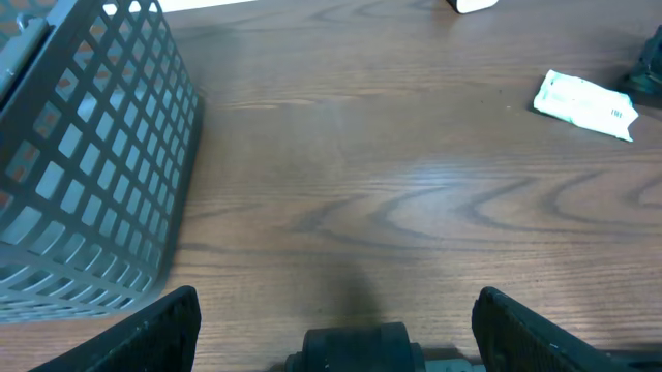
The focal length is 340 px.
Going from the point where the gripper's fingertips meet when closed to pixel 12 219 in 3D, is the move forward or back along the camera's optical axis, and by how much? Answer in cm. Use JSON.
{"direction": "forward", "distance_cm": 10.6}

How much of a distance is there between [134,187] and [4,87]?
14.8 centimetres

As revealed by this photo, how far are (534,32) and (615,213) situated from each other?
0.354 meters

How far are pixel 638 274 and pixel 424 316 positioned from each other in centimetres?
24.0

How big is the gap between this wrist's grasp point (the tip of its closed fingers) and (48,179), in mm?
238

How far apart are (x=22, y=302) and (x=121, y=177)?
11.9 cm

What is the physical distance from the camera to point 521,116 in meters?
0.490

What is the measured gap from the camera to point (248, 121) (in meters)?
0.529

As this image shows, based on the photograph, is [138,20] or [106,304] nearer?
[106,304]

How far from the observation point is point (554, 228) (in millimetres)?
398

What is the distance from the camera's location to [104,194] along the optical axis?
0.287 m

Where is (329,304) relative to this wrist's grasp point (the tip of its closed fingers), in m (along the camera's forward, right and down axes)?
(0.279, -0.004, 0.098)

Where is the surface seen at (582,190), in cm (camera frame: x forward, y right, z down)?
(42.1, 31.5, 0.6)

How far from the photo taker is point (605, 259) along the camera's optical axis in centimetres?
37.4

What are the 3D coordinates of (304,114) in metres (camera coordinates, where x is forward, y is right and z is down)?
(0.527, -0.046, -0.113)

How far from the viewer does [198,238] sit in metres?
0.430

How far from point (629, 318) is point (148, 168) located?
527 millimetres

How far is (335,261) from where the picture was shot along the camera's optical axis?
399 mm

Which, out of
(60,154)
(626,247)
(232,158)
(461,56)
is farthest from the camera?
(461,56)

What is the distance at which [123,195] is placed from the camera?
31.4 centimetres

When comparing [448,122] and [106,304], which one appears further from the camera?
[448,122]

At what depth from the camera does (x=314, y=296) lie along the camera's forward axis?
38.0cm

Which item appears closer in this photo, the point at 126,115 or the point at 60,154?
the point at 60,154

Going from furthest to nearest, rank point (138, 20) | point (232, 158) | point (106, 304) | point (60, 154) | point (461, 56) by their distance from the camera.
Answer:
point (461, 56)
point (232, 158)
point (138, 20)
point (106, 304)
point (60, 154)

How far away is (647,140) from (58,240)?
0.663m

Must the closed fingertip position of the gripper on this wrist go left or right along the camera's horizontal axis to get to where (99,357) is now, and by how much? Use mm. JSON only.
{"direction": "left", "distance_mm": 41}

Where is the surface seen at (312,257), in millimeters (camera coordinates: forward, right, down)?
(404, -25, 86)
